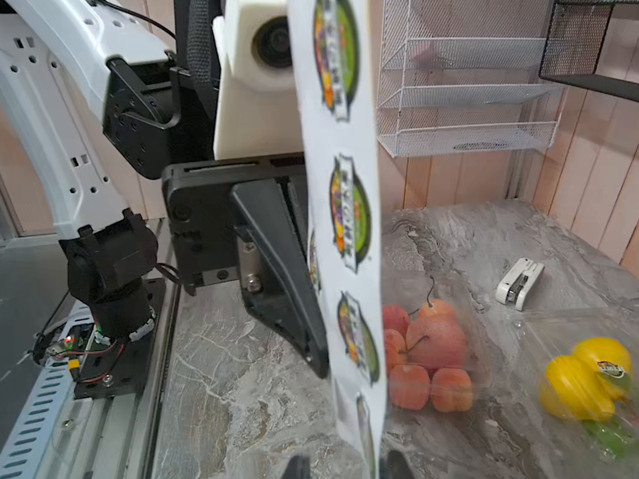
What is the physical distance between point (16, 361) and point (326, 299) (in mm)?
532

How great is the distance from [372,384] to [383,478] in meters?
0.024

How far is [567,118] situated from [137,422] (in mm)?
865

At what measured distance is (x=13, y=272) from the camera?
661 mm

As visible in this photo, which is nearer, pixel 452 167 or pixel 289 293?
pixel 289 293

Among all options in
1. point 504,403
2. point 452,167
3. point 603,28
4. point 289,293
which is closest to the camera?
point 289,293

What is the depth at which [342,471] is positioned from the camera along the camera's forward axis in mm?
362

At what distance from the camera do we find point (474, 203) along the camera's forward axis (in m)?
0.881

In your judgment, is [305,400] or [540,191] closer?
[305,400]

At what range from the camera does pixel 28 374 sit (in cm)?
48.1

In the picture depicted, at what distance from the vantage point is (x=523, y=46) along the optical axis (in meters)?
0.638

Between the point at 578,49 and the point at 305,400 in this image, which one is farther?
the point at 578,49

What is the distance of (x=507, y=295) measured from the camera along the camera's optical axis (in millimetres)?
549

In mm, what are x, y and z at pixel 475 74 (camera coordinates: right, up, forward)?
(286, 281, 710)

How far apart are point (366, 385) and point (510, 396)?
1.292 ft

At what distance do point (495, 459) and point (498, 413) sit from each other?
5.3cm

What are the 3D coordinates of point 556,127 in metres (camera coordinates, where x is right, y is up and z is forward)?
(0.462, 0.203, 0.742)

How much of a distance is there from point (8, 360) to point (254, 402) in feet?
1.017

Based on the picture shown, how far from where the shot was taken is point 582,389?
0.367 m

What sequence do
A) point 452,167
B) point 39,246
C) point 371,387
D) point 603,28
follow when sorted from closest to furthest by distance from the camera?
point 371,387, point 603,28, point 39,246, point 452,167

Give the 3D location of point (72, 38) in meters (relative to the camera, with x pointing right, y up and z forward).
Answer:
(-0.173, 0.132, 0.298)

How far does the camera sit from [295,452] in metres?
0.382

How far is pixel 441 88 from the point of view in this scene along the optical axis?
0.665m
